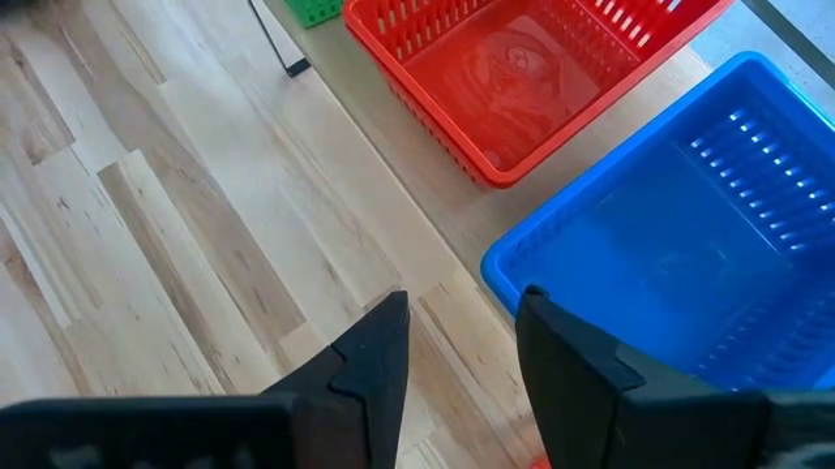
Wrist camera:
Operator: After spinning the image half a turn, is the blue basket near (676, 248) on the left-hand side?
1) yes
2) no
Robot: 1
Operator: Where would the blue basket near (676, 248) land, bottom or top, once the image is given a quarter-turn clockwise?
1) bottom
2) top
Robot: 1
